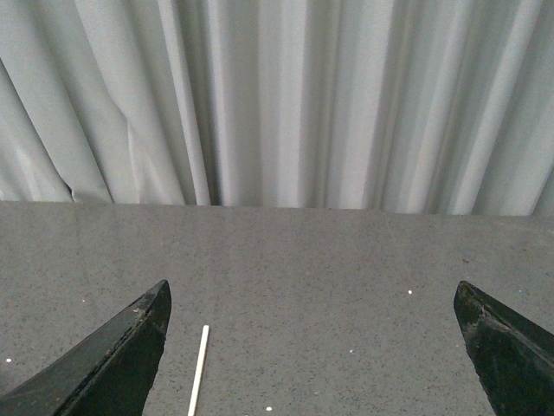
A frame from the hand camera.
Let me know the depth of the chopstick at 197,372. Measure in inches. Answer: 15.1
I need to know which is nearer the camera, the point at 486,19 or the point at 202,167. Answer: point at 486,19
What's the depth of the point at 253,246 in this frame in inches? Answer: 23.3
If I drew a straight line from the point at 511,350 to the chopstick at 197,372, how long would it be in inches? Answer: 14.5
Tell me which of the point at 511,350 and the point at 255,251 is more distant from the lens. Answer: point at 255,251
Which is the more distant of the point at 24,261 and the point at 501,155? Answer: point at 501,155
